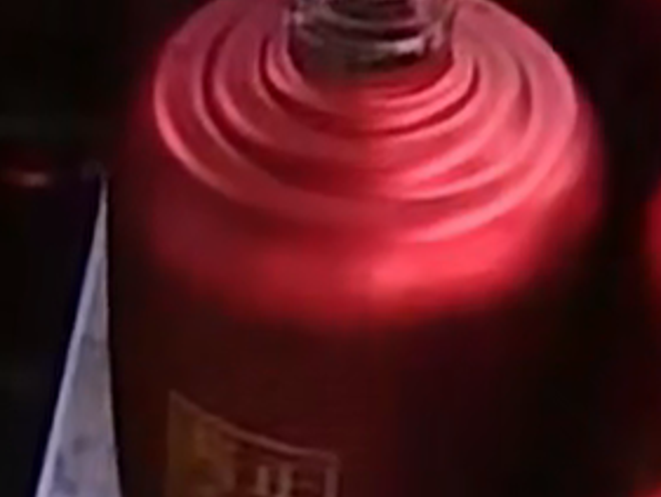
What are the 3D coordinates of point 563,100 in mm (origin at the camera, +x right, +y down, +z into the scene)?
(39, -25, 313)

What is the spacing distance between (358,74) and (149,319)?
5.3 centimetres

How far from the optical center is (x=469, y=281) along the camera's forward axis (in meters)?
0.29

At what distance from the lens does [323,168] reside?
11.35 inches

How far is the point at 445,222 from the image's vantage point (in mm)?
287

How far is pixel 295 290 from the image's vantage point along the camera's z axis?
0.962 ft

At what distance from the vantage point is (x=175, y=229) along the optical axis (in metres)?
0.30

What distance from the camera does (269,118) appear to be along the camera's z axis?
0.29 m

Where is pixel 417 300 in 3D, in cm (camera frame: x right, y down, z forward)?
(1.4, 0.8, 29.2)

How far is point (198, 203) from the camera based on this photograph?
29.6 centimetres

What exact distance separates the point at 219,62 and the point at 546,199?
5.7cm

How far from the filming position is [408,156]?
0.944 feet

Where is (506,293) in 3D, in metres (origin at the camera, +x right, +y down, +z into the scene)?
(0.028, 0.007, 0.296)

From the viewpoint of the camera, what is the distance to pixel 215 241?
296 millimetres

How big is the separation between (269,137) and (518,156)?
3.9 cm

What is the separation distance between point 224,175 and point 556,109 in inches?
2.23
